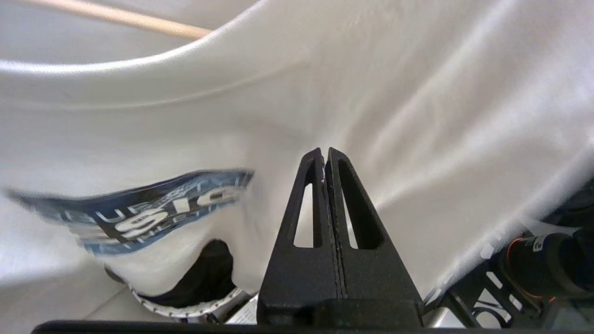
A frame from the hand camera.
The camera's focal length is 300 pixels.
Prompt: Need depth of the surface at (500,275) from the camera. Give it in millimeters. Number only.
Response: 462

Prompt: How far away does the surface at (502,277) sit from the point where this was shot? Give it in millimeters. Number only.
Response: 462

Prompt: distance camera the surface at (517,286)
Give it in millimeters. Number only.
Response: 454

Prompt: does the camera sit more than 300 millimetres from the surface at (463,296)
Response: yes

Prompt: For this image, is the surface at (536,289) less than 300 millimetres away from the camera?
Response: no

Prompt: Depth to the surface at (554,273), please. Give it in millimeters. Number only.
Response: 398

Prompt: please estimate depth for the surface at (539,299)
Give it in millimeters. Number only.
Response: 437

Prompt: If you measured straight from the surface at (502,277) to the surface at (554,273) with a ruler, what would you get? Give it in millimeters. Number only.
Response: 74

